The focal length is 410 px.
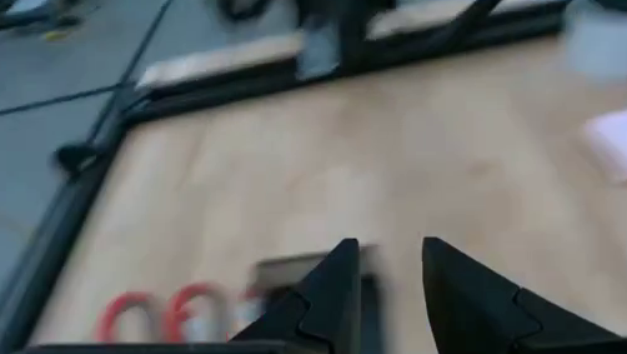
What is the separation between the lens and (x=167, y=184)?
518mm

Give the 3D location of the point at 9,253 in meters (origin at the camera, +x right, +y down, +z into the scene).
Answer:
(-1.260, 0.318, 1.784)

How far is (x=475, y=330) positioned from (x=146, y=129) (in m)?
0.615

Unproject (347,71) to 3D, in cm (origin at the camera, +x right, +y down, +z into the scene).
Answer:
(5.0, -14.9, 57.3)

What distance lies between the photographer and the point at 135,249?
45.8 cm

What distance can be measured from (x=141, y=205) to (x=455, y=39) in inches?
18.12

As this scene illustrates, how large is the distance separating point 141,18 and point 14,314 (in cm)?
328.0

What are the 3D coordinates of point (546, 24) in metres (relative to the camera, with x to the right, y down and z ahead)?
(0.315, -0.207, 0.520)

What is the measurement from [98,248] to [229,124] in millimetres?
220

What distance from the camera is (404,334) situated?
12.58 inches

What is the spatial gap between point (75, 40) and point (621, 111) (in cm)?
365.0

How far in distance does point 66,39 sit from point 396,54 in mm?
3488

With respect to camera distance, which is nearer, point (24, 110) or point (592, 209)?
point (592, 209)

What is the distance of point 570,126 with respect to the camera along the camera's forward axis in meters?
0.414

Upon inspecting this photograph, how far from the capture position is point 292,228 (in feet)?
1.385

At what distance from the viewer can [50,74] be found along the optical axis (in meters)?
2.921

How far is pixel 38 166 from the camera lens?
2.177 m

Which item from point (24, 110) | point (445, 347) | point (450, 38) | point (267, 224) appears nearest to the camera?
point (445, 347)

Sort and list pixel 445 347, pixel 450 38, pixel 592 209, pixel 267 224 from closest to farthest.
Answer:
pixel 445 347
pixel 592 209
pixel 267 224
pixel 450 38

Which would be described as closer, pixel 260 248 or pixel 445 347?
pixel 445 347

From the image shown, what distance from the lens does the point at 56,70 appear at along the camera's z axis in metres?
2.927

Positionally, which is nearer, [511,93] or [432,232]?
[432,232]

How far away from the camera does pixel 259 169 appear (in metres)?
0.495
